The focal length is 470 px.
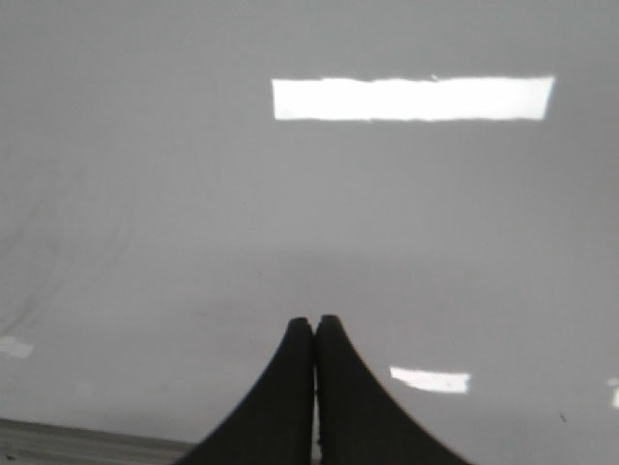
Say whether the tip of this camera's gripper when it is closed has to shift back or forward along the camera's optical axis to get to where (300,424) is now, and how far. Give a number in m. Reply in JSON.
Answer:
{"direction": "back", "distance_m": 0.047}

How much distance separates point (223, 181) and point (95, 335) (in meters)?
0.08

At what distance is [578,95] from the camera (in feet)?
0.65

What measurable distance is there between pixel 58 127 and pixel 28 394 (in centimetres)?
11.1

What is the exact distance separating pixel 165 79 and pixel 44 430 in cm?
14.9

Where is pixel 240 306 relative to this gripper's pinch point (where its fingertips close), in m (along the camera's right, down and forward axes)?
(-0.030, 0.001, 0.070)

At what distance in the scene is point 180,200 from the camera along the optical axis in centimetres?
19.9

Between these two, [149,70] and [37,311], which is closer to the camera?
[37,311]

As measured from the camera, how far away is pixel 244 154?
0.662ft

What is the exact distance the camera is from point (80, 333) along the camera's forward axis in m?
0.19

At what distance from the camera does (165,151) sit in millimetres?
204

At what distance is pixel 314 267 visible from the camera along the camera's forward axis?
18.9 centimetres

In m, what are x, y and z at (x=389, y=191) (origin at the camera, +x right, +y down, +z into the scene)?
(0.031, -0.013, 0.194)

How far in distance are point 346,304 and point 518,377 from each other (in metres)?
0.07

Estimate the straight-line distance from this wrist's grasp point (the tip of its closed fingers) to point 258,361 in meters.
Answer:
0.07

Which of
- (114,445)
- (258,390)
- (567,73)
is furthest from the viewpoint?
(567,73)

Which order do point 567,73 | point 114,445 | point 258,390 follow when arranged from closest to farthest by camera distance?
point 258,390
point 114,445
point 567,73

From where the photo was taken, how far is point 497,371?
17.6 centimetres

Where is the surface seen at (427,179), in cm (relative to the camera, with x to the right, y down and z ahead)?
(4.7, -1.7, 19.4)

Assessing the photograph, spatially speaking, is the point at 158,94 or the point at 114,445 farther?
the point at 158,94

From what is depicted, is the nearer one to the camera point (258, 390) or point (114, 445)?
point (258, 390)

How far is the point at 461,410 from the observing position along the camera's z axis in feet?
0.57

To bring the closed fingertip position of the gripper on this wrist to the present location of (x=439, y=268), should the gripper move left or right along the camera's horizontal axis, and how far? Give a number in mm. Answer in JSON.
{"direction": "right", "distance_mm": 49}

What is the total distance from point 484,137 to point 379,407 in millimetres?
150

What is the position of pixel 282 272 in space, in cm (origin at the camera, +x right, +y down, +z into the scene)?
(-1.2, 2.0, 18.9)

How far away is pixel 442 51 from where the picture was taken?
8.08 inches

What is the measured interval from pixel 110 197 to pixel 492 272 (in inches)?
6.25
